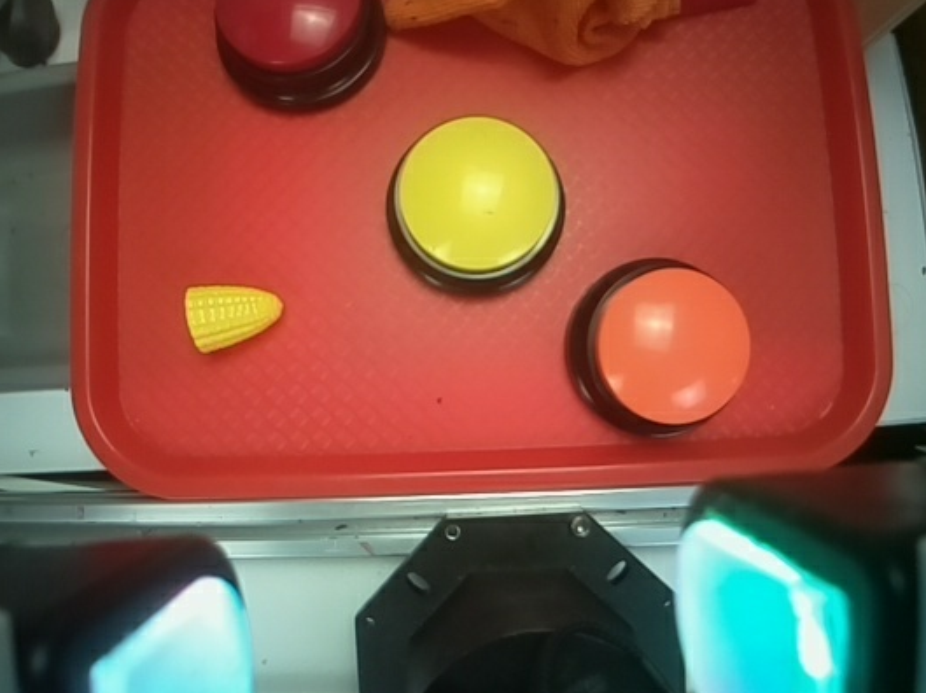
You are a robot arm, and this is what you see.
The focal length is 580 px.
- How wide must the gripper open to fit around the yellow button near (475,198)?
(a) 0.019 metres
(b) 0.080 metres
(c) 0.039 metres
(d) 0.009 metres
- b
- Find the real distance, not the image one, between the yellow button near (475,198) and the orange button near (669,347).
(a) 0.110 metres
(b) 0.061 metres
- a
